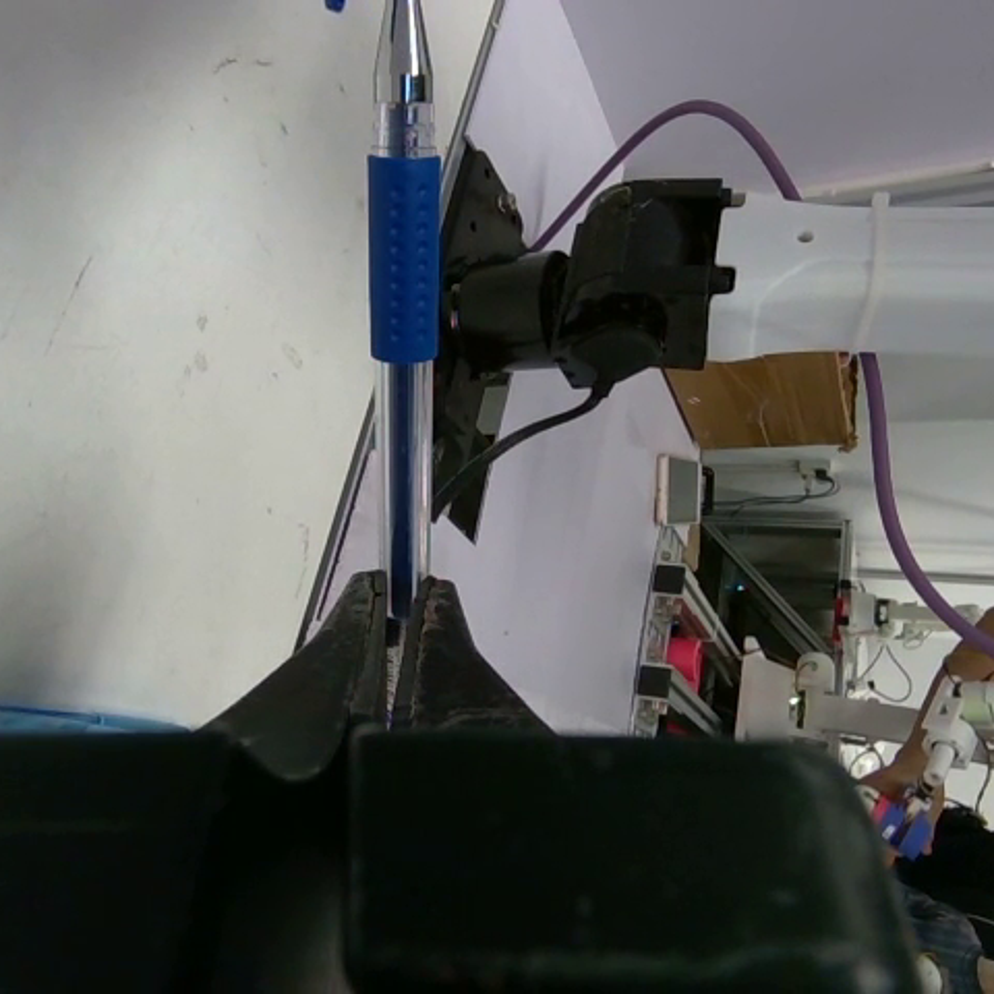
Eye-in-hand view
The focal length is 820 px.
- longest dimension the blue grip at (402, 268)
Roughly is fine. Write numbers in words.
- Three centimetres
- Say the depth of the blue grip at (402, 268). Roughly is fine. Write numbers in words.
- Eleven centimetres
